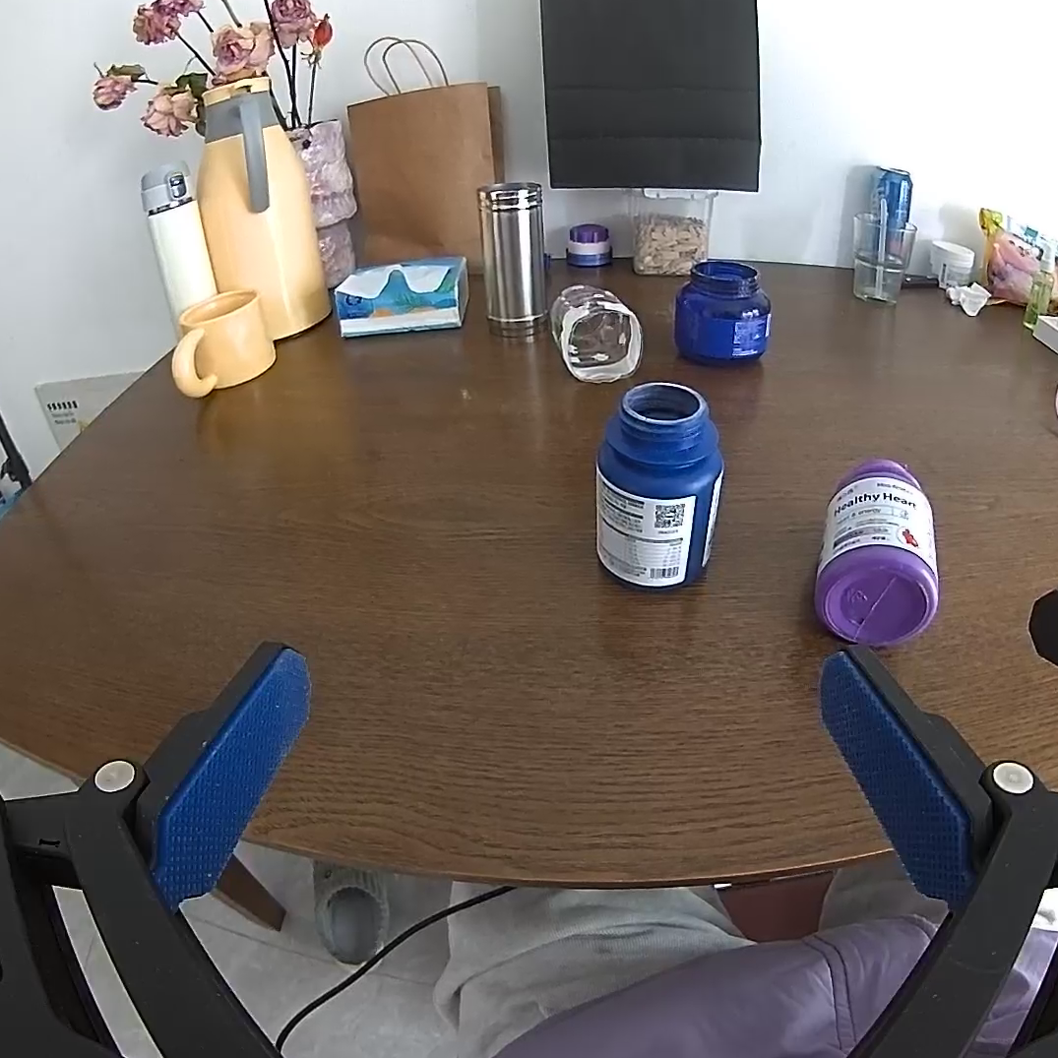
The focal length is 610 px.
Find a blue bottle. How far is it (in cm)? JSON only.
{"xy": [656, 469], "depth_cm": 27.1}
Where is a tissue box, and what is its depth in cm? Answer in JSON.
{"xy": [421, 291], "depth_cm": 55.9}
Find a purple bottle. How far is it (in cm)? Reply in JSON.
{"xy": [875, 590], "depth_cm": 25.0}
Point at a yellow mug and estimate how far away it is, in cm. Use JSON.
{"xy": [224, 349], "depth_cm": 51.8}
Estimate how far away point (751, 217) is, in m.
0.780
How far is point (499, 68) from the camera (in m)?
0.677
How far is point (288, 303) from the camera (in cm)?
61.2
